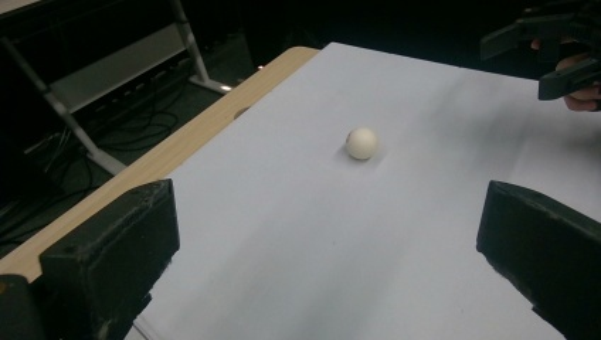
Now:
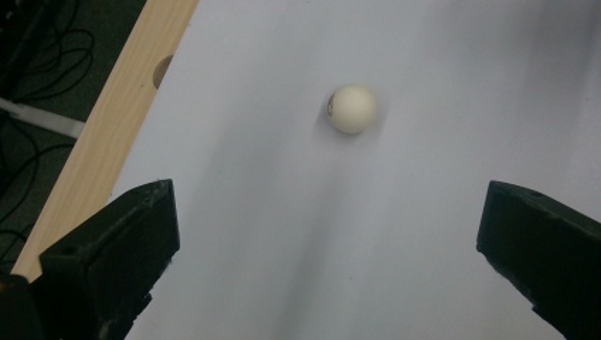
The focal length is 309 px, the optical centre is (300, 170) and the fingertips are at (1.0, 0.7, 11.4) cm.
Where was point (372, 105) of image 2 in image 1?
[376, 142]
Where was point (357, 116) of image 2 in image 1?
[366, 146]
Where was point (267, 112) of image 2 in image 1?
[304, 141]
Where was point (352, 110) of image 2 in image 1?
[362, 140]
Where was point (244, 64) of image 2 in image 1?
[297, 116]
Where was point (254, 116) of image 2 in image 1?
[294, 142]
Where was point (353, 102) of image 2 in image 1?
[363, 135]
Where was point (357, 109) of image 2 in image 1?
[366, 141]
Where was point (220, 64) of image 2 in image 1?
[281, 113]
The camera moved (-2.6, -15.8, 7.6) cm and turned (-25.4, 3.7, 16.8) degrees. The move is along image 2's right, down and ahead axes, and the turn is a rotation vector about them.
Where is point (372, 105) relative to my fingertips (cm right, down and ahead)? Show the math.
Same point in image 1: (376, 142)
Lens distortion: small
Without the rotation = (376, 142) rotated by (25.4, -3.7, -16.8) degrees = (331, -32)
Disparity in y = -32 - 105 = -137 px
Pixels from centre = -32 - 170 = -202 px
Depth = (focal length * move down - pixels from centre * move ahead) / disparity = (309 * (-15.8) - (-202) * 7.6) / (-137) = (-4882.2 - (-1535.2)) / (-137) = -3347 / (-137) = 24.4 cm
Right of the camera = (x - centre x) * depth / focal length = (372 - 300) * 24.4 / 309 = 5.7 cm
Down from the camera = (y - centre y) * depth / focal length = (105 - 170) * 24.4 / 309 = -5.1 cm
From the fingertips = (right, down, depth) - fingertips = (5.7, -5.1, 24.4) - (1.0, 0.7, 11.4) = (4.7, -5.8, 13.0) cm
Between the fingers? no
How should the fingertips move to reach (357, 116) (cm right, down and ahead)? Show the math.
Same point in image 1: (366, 146)
Lens distortion: small
Without the rotation = (366, 146) rotated by (25.4, -3.7, -16.8) degrees = (321, -23)
Disparity in y = -23 - 116 = -139 px
Pixels from centre = -23 - 170 = -193 px
Depth = (focal length * move down - pixels from centre * move ahead) / disparity = (309 * (-15.8) - (-193) * 7.6) / (-139) = (-4882.2 - (-1466.8)) / (-139) = -3415.4 / (-139) = 24.6 cm
Right of the camera = (x - centre x) * depth / focal length = (357 - 300) * 24.6 / 309 = 4.5 cm
Down from the camera = (y - centre y) * depth / focal length = (116 - 170) * 24.6 / 309 = -4.3 cm
From the fingertips = (right, down, depth) - fingertips = (4.5, -4.3, 24.6) - (1.0, 0.7, 11.4) = (3.5, -5.0, 13.2) cm
Between the fingers? no
